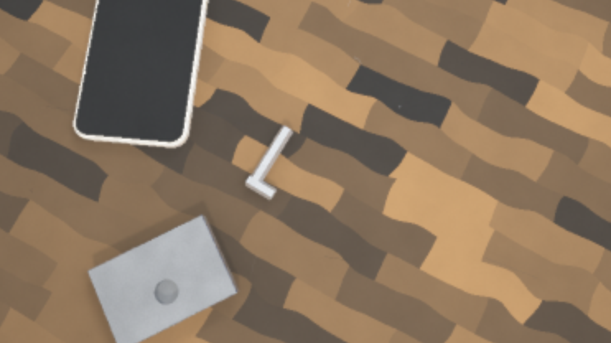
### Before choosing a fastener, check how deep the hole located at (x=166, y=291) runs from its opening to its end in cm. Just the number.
0.6

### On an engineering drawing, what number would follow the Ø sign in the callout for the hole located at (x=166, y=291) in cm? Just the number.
1.4

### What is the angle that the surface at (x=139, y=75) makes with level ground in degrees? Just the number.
0

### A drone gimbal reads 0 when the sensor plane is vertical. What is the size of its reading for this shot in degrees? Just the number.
80

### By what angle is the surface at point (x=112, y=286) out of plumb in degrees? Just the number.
90

